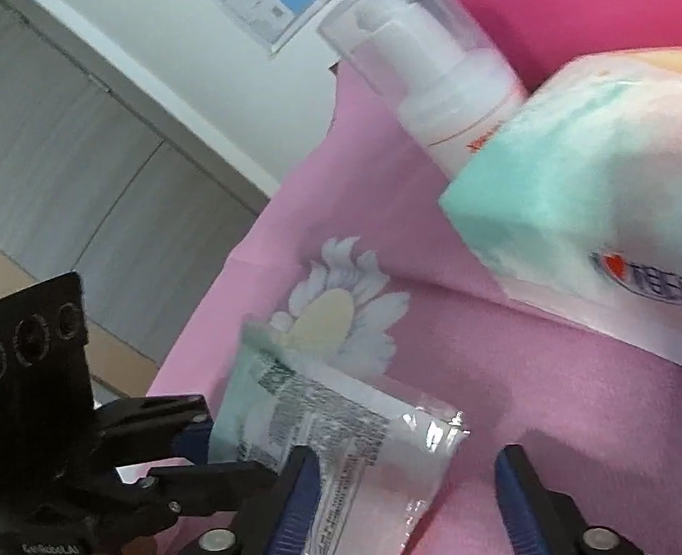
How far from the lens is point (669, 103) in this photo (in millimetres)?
72

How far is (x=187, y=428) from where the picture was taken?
185 millimetres

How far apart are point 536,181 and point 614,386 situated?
58 mm

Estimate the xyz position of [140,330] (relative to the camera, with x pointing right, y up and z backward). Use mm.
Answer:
(-669, -150, -1342)

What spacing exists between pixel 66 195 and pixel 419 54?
4.615ft

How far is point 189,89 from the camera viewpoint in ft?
3.83

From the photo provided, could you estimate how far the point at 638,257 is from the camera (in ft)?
0.22

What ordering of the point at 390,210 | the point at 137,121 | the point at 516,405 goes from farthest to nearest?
1. the point at 137,121
2. the point at 390,210
3. the point at 516,405

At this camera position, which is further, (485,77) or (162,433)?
(162,433)

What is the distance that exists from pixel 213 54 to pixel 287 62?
266 mm

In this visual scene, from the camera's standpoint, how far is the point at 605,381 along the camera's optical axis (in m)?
0.10

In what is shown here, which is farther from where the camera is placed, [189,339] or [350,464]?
[189,339]

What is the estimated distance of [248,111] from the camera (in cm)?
105.4

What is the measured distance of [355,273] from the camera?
242 millimetres

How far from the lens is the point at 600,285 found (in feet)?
0.28

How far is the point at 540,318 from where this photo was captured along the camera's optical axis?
5.13 inches

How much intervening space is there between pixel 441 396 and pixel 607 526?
0.245ft

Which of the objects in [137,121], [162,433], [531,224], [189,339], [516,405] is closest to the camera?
[531,224]

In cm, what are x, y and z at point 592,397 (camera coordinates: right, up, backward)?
(6.6, -3.1, -10.0)

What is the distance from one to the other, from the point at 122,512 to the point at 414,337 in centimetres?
13.3

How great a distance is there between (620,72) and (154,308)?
1.45m

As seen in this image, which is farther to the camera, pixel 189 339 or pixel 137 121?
pixel 137 121

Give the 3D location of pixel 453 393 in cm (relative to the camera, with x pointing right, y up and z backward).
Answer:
(3.8, -3.9, -14.1)
